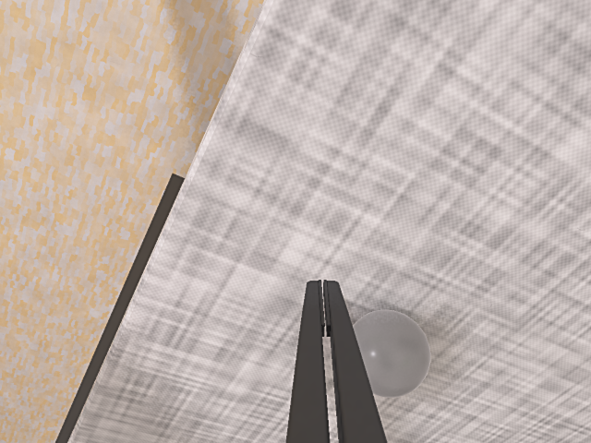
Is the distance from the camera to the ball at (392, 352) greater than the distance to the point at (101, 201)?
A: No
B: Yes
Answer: A
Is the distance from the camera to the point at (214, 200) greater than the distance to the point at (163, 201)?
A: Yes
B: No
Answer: B
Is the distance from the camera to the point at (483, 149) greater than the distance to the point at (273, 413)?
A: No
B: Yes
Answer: A
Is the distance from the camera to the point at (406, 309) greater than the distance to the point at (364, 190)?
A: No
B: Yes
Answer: B
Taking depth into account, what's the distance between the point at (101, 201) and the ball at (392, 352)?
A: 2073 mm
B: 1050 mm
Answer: B
